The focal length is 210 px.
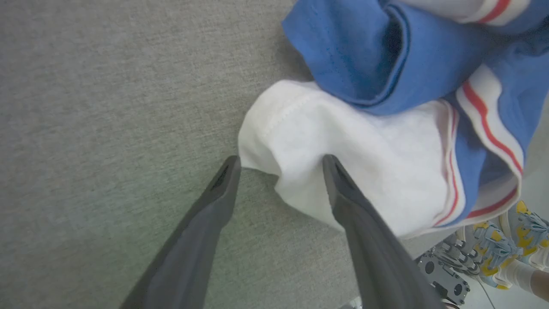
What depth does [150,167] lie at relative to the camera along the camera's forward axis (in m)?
0.097

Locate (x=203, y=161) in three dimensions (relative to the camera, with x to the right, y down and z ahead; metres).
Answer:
(-0.035, 0.008, 0.104)

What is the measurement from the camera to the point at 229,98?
4.21 inches

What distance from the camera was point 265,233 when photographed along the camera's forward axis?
0.388ft

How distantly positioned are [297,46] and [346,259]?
0.136 meters

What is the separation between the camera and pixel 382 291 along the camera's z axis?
0.053m

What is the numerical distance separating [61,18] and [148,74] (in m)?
0.043

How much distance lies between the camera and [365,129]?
0.099 m

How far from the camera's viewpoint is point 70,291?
90 mm

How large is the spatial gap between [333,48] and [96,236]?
0.462 feet

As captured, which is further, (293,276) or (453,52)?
(293,276)

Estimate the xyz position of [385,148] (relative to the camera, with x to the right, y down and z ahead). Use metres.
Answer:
(0.054, 0.001, 0.100)

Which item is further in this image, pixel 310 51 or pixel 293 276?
pixel 293 276

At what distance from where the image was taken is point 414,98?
0.318 feet

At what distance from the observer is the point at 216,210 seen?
0.076 metres

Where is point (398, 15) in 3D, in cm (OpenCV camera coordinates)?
(5.2, -5.4, 8.5)

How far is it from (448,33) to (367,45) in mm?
36

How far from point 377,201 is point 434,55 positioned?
2.75 inches

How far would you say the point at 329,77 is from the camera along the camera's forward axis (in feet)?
0.340
